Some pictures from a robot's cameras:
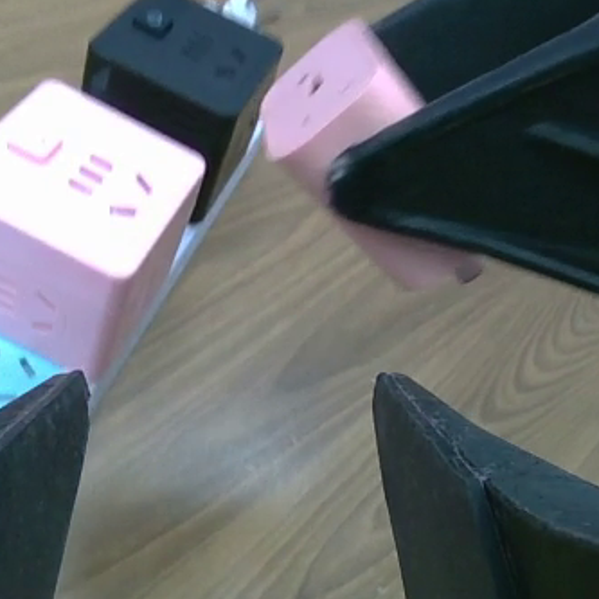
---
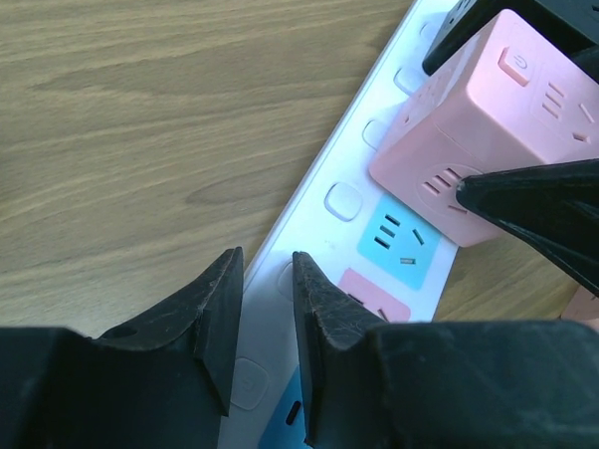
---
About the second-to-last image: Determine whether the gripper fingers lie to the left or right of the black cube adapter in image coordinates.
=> right
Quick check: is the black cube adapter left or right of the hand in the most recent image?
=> right
